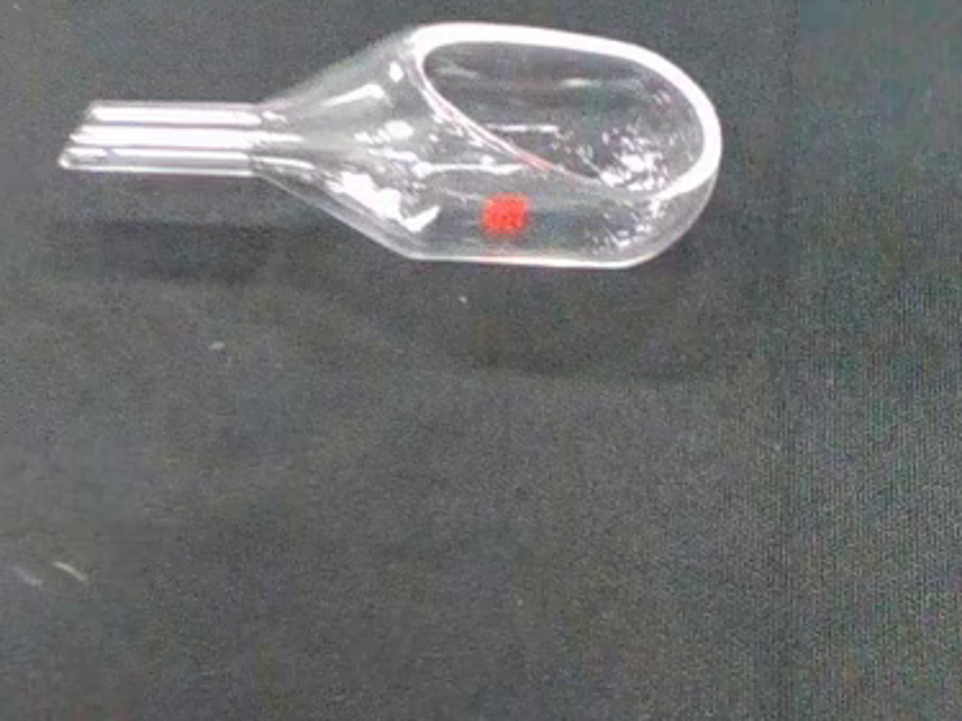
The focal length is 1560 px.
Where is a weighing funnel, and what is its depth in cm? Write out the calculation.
Pixel: (475, 142)
Edge pixels: (83, 116), (720, 160)
Apparent size = √((720 − 83)² + (160 − 116)²) = 639 px
True size ≈ 11.8 cm
Distance from the camera = focal length × true size ÷ apparent size = 1560 × 11.8 ÷ 639 = 28.8 cm
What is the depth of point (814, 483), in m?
0.222
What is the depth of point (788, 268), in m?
0.247
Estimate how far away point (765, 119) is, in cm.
26.8
